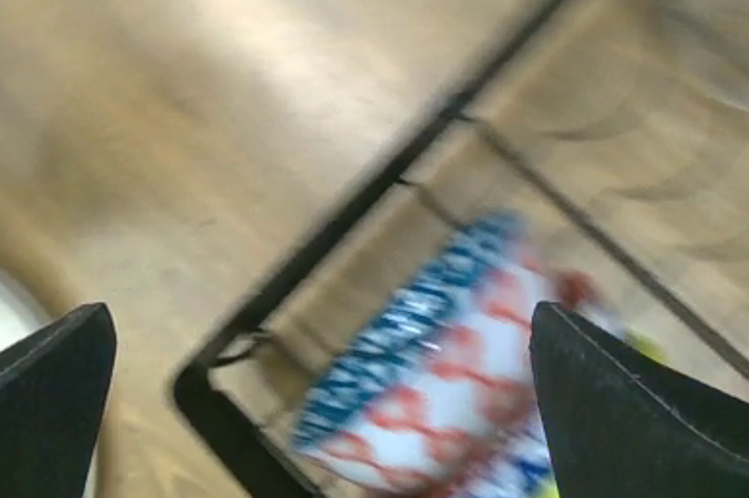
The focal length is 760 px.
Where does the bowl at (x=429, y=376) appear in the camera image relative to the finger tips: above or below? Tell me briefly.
In the camera image, the bowl at (x=429, y=376) is below the finger tips.
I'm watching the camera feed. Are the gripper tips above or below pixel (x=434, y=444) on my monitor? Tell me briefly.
The gripper tips appear above pixel (x=434, y=444) in the picture.
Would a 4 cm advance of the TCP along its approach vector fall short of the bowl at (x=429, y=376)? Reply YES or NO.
NO
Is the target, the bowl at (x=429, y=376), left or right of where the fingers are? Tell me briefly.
Right, that's it.
